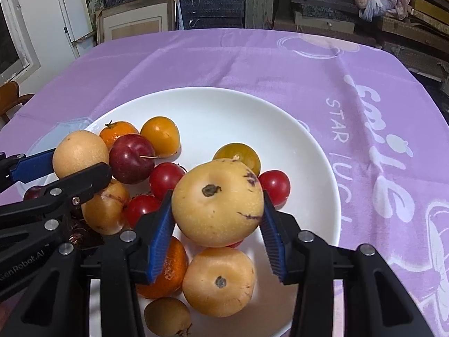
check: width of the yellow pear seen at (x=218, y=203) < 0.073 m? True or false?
True

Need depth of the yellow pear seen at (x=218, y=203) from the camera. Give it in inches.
The camera is 3.6 in from the yellow pear seen at (x=218, y=203).

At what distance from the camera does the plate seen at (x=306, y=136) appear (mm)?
170 mm or so.

